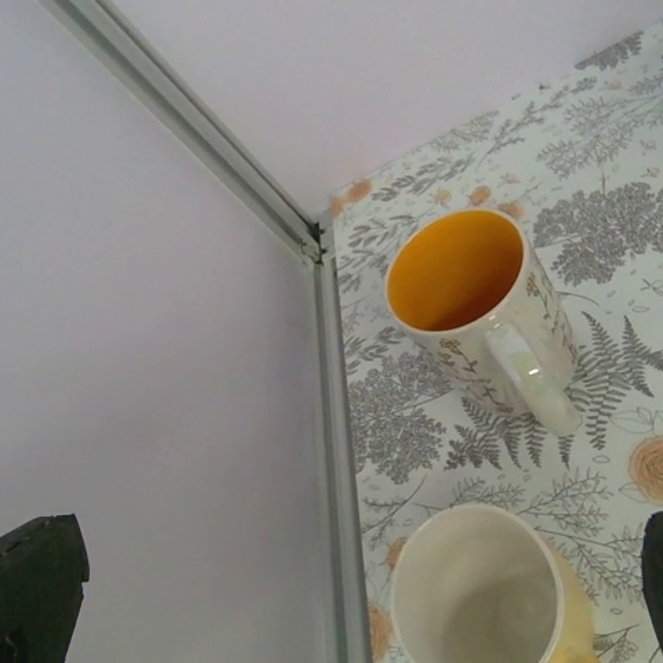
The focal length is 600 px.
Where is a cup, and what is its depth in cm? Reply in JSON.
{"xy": [460, 290], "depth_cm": 40.5}
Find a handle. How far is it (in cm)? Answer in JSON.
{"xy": [529, 366], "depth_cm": 30.5}
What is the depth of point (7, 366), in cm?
30.0
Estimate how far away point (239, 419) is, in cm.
45.5
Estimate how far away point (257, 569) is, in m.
0.406
